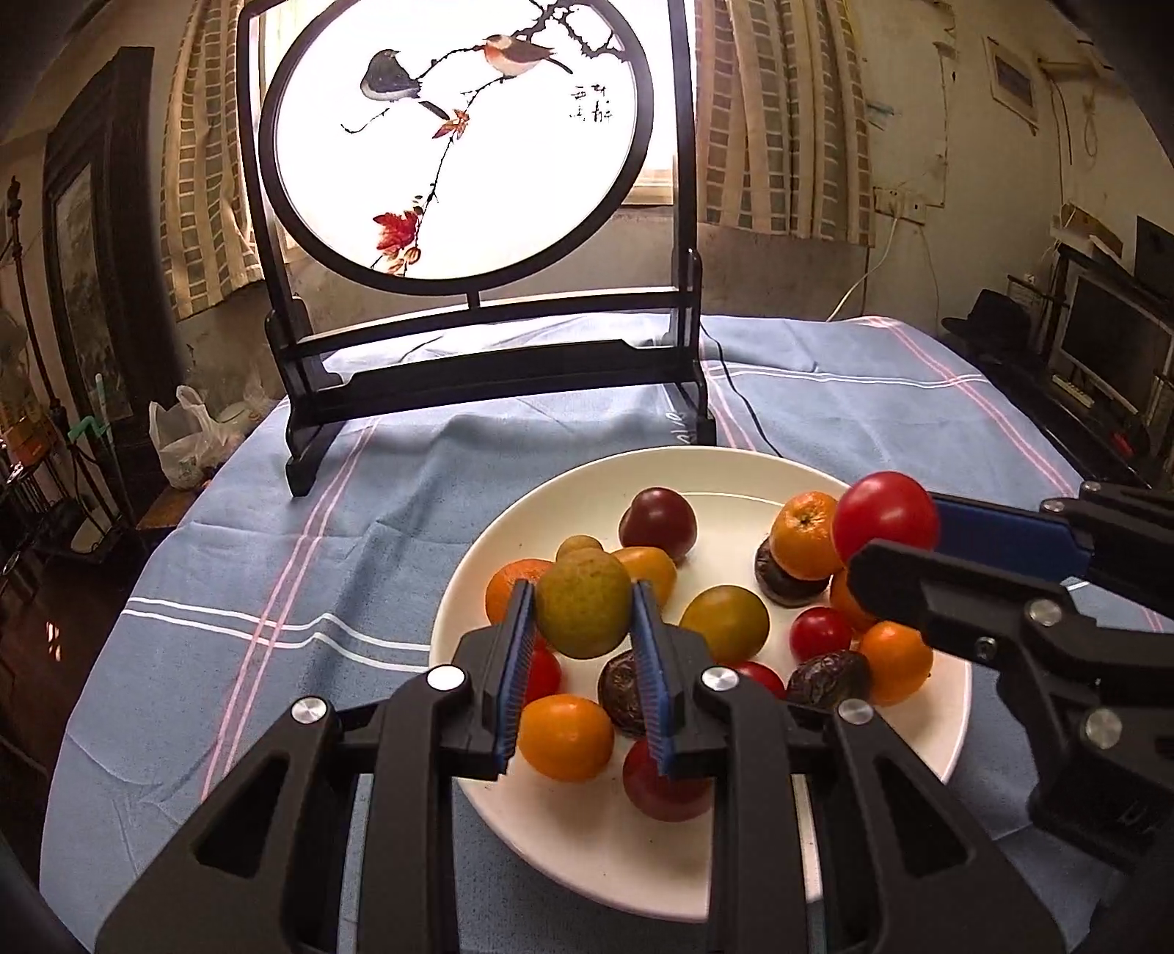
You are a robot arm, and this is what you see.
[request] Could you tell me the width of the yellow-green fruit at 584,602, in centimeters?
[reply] 2.4cm
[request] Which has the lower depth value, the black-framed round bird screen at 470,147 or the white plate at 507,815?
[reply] the white plate
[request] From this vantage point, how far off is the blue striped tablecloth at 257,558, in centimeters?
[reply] 26.0cm
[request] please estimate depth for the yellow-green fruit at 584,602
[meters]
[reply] 0.107m
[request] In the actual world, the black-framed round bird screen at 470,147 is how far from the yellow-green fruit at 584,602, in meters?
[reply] 0.317m
